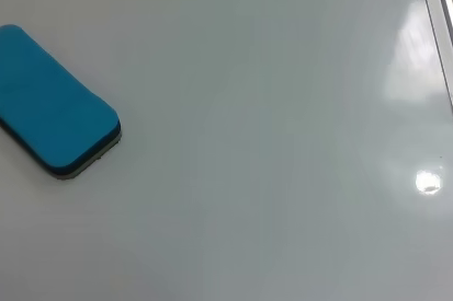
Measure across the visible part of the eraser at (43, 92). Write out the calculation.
Physical size ≈ 5.1 cm
Opposite edges: (5, 131), (66, 69)
Size in the image = √((66 − 5)² + (131 − 69)²) = 87 px
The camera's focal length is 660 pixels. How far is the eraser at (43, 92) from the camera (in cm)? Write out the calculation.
Depth = focal length × physical size / size in the image = 660 × 5.1 / 87 = 38.7 cm
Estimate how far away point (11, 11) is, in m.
0.449
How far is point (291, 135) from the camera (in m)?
0.410
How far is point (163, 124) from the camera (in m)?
0.410
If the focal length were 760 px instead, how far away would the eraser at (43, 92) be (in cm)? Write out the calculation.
Depth = focal length × physical size / size in the image = 760 × 5.1 / 87 = 44.6 cm
